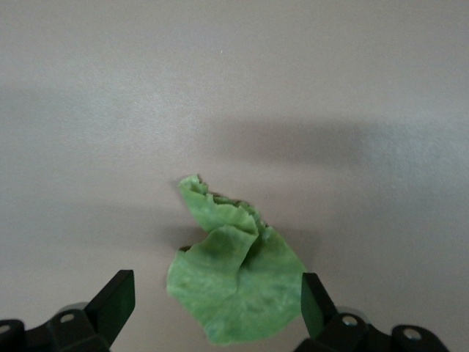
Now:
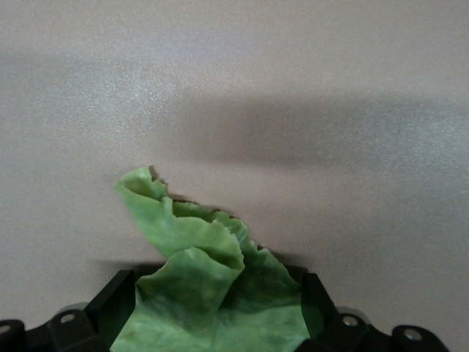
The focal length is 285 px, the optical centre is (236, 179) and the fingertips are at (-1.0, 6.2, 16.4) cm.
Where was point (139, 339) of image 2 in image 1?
[189, 288]
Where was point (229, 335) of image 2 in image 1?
[248, 284]
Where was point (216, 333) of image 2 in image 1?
[240, 282]
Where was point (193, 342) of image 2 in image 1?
[225, 288]
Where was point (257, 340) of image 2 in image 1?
[266, 288]
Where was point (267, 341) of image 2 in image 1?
[273, 288]
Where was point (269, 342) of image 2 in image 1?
[274, 288]
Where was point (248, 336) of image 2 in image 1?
[261, 285]
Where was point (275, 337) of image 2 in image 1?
[278, 285]
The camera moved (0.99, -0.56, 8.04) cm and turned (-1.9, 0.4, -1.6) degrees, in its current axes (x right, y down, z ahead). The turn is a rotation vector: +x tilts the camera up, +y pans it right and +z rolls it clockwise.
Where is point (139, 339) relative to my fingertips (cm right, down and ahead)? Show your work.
Match in image 1: (189, 288)
Lens distortion: small
Corrected for the turn = (189, 288) rotated by (1.9, -0.4, 1.6) degrees = (185, 276)
Shift in y = 276 - 339 = -63 px
Pixels from centre = 276 - 179 = 97 px
Depth = (focal length · move down - pixels from centre · move ahead) / shift = (285 · (-0.56) - 97 · 8.04) / (-63) = (-159.6 - 779.88) / (-63) = -939.48 / (-63) = 14.9 cm
Right of the camera = (x - centre x) · depth / focal length = (139 - 236) · 14.9 / 285 = -5.1 cm
Down from the camera = (y - centre y) · depth / focal length = (339 - 179) · 14.9 / 285 = 8.4 cm
From the fingertips = (right, down, depth) - fingertips = (-5.1, 8.4, 14.9) - (-1.0, 6.2, 16.4) = (-4.1, 2.2, -1.5) cm
Would the fingertips close on that exact spot? no
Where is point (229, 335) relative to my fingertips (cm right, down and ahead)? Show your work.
Match in image 1: (248, 284)
Lens distortion: small
Corrected for the turn = (248, 284) rotated by (1.9, -0.4, 1.6) degrees = (243, 274)
Shift in y = 274 - 335 = -61 px
Pixels from centre = 274 - 179 = 95 px
Depth = (focal length · move down - pixels from centre · move ahead) / shift = (285 · (-0.56) - 95 · 8.04) / (-61) = (-159.6 - 763.8) / (-61) = -923.4 / (-61) = 15.1 cm
Right of the camera = (x - centre x) · depth / focal length = (229 - 236) · 15.1 / 285 = -0.4 cm
Down from the camera = (y - centre y) · depth / focal length = (335 - 179) · 15.1 / 285 = 8.3 cm
From the fingertips = (right, down, depth) - fingertips = (-0.4, 8.3, 15.1) - (-1.0, 6.2, 16.4) = (0.6, 2.1, -1.3) cm
Would the fingertips close on that exact spot? no
